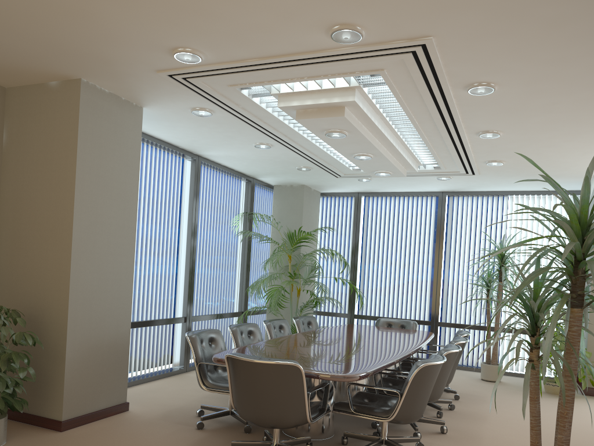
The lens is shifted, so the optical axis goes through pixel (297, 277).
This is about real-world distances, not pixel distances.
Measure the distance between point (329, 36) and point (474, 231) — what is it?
6187 mm

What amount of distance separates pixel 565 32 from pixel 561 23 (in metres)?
0.13

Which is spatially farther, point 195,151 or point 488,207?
point 488,207

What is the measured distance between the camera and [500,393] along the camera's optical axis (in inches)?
277

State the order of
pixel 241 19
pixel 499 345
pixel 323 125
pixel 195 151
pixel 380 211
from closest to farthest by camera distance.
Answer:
pixel 241 19 < pixel 323 125 < pixel 195 151 < pixel 499 345 < pixel 380 211

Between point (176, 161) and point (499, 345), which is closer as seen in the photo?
point (176, 161)

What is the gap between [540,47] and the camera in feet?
10.9

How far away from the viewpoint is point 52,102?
452cm

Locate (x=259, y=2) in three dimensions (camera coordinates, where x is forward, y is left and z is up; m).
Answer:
(2.98, 0.22, 1.60)

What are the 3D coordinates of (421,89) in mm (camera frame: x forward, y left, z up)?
(4155, -1011, 1523)

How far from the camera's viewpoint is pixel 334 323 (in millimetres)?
9731

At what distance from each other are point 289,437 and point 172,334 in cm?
305

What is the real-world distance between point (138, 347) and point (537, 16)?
5372 mm

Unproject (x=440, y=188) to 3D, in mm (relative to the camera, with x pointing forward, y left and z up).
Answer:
(8583, -2409, 1492)

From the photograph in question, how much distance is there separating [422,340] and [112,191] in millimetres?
3938

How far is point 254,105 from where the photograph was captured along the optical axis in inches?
191

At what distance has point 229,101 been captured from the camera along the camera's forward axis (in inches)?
186

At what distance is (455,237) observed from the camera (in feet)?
29.3

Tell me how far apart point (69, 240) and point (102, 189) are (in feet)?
1.90

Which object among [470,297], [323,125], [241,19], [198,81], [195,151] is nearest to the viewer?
[241,19]

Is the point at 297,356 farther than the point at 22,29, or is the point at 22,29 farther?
the point at 297,356

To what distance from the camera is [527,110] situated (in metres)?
4.53

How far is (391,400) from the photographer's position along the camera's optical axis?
4.51 metres
